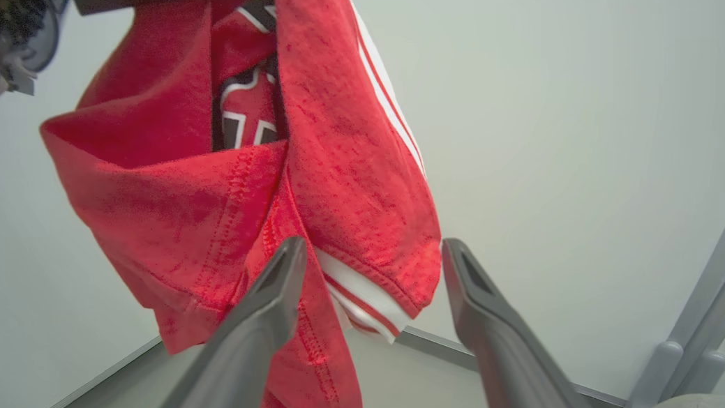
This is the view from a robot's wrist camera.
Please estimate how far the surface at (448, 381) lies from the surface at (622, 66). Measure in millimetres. About 700 mm.
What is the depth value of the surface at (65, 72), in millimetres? About 506 mm.
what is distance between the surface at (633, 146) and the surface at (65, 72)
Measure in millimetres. About 876 mm.
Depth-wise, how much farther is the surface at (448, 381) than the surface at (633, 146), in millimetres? About 220 mm.
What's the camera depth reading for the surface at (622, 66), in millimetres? About 527 mm.
